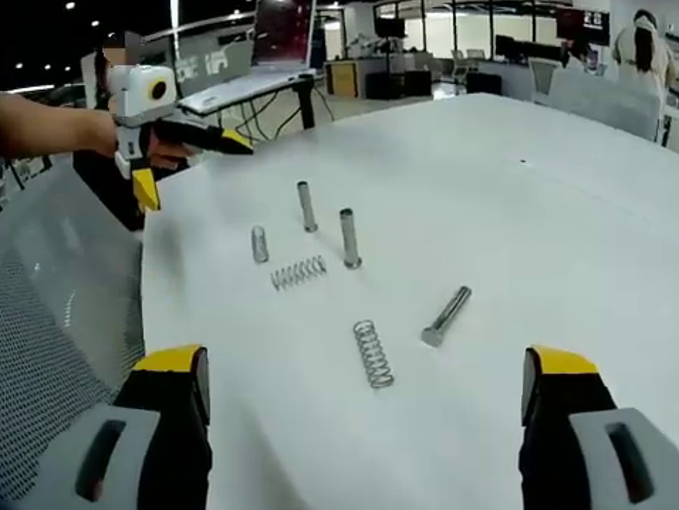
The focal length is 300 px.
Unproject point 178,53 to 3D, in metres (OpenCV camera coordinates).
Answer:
(-3.159, -3.680, 4.153)

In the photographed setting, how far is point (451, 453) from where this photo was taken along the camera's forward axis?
0.140m

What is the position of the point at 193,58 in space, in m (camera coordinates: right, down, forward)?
(-2.842, -3.581, 4.315)

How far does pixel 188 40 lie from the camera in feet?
13.419

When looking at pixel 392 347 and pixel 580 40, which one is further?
pixel 580 40

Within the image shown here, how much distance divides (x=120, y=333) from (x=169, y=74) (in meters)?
0.278

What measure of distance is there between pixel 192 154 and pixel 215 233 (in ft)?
0.371

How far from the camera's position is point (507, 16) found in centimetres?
358.8

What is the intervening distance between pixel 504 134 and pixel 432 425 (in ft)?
2.054

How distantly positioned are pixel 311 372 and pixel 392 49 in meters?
5.712

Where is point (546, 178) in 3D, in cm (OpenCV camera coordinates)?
(32.3, -11.2, 38.0)

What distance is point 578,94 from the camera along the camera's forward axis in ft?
2.234

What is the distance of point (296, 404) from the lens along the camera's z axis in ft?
0.599

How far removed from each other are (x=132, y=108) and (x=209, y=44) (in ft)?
19.538

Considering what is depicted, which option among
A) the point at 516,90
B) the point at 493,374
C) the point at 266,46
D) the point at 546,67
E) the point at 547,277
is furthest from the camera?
the point at 516,90

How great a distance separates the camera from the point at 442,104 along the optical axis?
82.1 cm

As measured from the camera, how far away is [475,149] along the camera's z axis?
0.489m

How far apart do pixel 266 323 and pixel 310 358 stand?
53 mm

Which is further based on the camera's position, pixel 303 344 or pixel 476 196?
pixel 476 196

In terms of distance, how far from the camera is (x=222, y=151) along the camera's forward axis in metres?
0.354

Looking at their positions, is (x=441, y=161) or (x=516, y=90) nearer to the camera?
(x=441, y=161)

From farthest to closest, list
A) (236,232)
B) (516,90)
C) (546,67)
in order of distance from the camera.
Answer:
1. (516,90)
2. (546,67)
3. (236,232)

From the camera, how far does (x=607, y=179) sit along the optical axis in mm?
355
